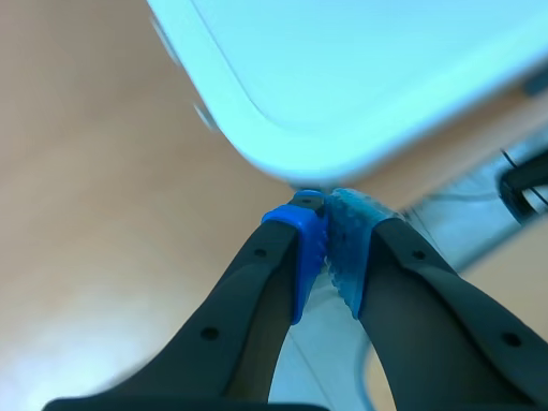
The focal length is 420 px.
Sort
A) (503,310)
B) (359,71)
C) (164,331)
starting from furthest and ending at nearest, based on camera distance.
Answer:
1. (164,331)
2. (359,71)
3. (503,310)

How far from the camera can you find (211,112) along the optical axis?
0.222 metres

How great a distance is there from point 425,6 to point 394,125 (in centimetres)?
6.5

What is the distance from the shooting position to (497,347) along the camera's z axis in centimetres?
6.4

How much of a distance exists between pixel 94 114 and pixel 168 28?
0.298 m

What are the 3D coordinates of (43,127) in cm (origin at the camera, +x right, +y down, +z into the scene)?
(-26.9, -9.2, 49.6)

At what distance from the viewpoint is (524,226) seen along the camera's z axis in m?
0.387

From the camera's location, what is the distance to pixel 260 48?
0.731 ft

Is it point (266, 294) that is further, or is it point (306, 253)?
point (306, 253)

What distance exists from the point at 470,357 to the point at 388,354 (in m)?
0.034

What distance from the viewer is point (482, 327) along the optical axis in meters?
0.068

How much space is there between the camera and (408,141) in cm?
21.6

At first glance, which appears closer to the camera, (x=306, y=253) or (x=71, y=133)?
(x=306, y=253)

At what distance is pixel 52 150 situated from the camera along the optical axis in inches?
19.32

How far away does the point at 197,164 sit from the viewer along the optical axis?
0.462 m

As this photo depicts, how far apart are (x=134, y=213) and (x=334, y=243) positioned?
0.381 meters

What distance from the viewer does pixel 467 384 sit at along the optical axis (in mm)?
68

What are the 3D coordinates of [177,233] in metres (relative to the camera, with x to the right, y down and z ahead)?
(-0.103, 0.030, 0.458)

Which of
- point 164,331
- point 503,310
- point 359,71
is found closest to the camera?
point 503,310

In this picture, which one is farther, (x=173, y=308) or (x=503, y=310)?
(x=173, y=308)

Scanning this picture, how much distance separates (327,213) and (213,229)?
0.334 meters

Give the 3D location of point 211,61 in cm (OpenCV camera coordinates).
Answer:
(-3.3, -7.7, 22.4)

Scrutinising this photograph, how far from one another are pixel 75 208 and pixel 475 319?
48.3 centimetres
